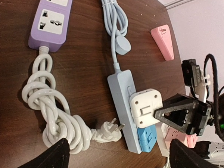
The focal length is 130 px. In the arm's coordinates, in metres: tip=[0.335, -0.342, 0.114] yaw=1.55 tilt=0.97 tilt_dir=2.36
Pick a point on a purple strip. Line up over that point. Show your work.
Purple strip: at (51, 18)
Going straight down, the gripper lands at: (80, 133)
Error right in the picture ≈ -0.055 m
Error up in the picture ≈ 0.143 m
Picture right, in the arm's axes = (cos(yaw), sin(yaw)) = (cos(1.55), sin(1.55)) = (0.021, 1.000)
Picture up, in the arm's axes = (-sin(yaw), cos(yaw)) = (-1.000, 0.021)
Move = error right · picture right + error up · picture up = -0.055 · (0.021, 1.000) + 0.143 · (-1.000, 0.021) = (-0.144, -0.052) m
Target = tip + move = (0.335, -0.342) + (-0.144, -0.052) = (0.191, -0.394) m
Length of the move = √((-0.144)² + (-0.052)²) = 0.153 m
Lined up before the move (within 0.02 m)? 0.153 ≥ 0.02, so no
